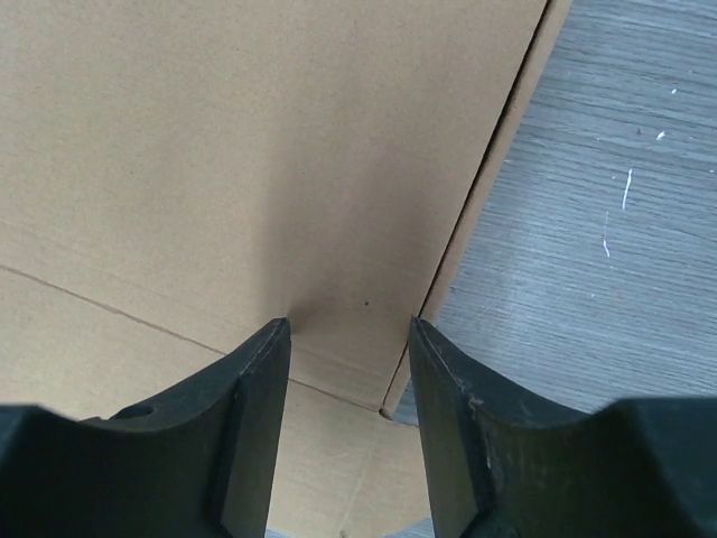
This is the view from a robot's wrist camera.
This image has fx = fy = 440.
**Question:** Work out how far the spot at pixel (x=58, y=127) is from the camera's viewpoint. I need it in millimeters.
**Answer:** 160 millimeters

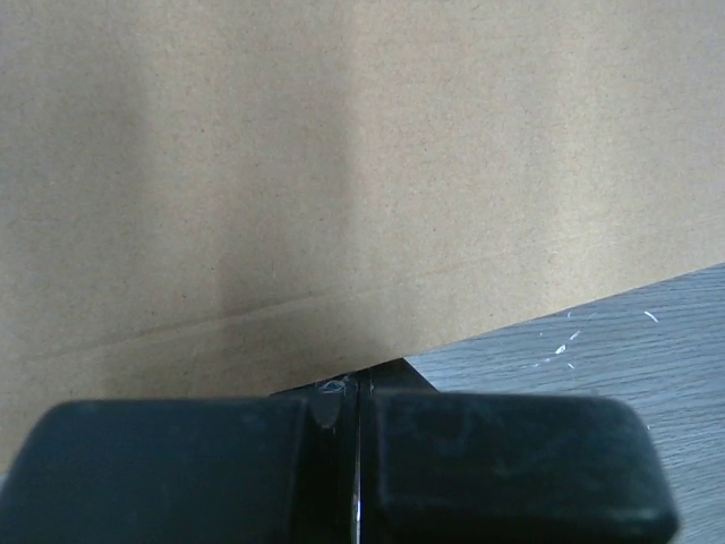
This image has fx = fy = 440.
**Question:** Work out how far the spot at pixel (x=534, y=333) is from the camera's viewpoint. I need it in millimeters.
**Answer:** 179 millimeters

